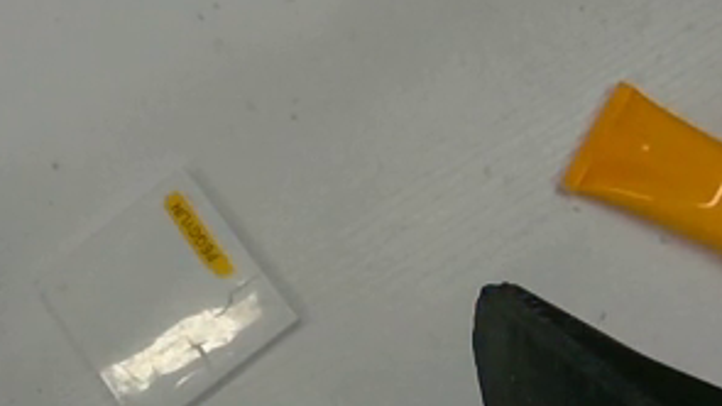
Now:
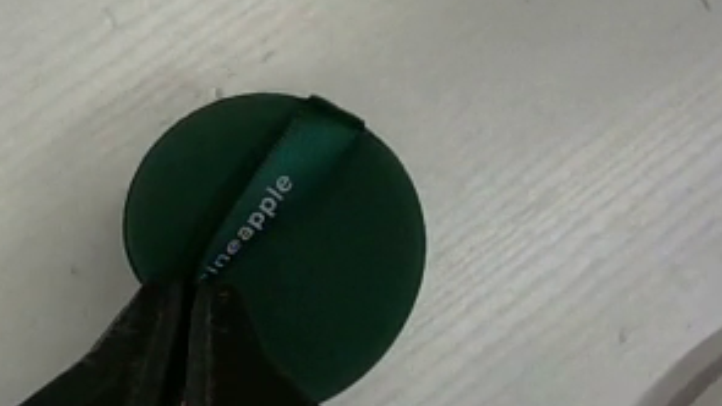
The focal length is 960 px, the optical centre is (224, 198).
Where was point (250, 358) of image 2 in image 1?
on the gripper
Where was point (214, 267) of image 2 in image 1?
moved
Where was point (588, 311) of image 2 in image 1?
out of view
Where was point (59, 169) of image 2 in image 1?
out of view
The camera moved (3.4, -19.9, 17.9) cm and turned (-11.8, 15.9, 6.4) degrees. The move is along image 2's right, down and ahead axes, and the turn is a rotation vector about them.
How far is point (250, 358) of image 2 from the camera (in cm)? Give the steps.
Match in image 1: it moves with the camera, so can't triangulate
Depth ≈ 10.8 cm
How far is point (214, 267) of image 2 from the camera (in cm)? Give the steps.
Match in image 1: it moved, so can't triangulate
Depth ≈ 14.5 cm
